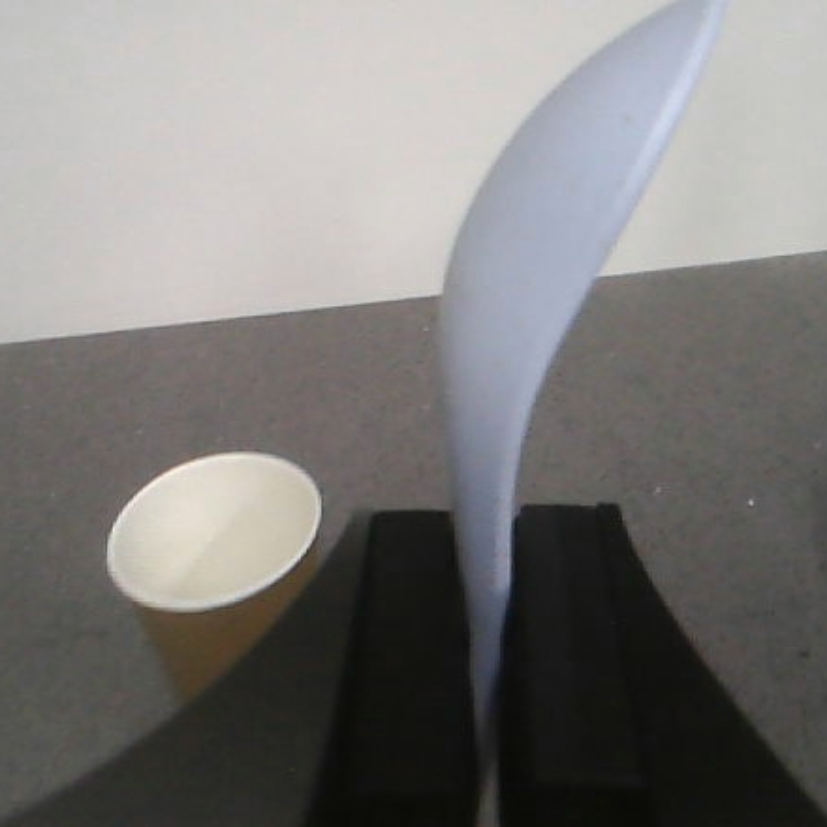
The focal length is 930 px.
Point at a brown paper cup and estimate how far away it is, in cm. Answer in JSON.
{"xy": [207, 549], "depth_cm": 44.7}
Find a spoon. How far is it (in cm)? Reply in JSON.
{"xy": [553, 205], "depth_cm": 10.1}
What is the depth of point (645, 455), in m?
0.626
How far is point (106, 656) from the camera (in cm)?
49.3
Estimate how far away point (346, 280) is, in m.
0.786
